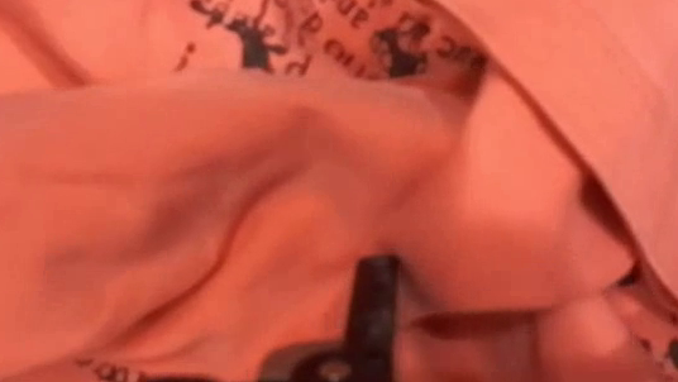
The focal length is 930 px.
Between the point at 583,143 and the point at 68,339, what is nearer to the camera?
the point at 583,143

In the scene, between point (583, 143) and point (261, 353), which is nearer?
point (583, 143)

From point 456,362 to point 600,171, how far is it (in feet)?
0.168

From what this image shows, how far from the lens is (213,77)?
0.157 metres

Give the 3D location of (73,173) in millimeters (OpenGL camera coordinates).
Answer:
(-43, 3, -157)

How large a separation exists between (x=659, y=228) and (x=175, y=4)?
9.7 centimetres

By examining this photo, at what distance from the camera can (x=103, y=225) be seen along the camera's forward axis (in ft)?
0.524

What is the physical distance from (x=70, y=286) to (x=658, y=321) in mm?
108

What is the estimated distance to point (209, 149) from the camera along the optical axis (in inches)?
6.15

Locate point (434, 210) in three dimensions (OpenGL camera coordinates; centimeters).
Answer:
(1.5, -0.3, -14.7)

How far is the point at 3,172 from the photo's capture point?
0.518ft

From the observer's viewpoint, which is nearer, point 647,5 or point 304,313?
point 647,5

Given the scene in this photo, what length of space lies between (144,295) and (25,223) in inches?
0.91

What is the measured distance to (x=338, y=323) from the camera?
0.173m

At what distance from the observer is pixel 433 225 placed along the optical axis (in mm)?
148

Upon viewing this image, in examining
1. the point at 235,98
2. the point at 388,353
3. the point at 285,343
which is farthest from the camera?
the point at 285,343

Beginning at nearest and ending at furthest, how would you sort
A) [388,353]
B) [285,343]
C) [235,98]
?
[388,353]
[235,98]
[285,343]

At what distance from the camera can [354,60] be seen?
18.2 centimetres

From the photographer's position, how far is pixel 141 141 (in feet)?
0.511

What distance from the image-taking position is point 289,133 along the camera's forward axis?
15.4 centimetres

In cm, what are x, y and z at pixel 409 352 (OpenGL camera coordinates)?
(1.4, -3.1, -17.8)

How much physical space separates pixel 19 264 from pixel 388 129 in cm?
6.7
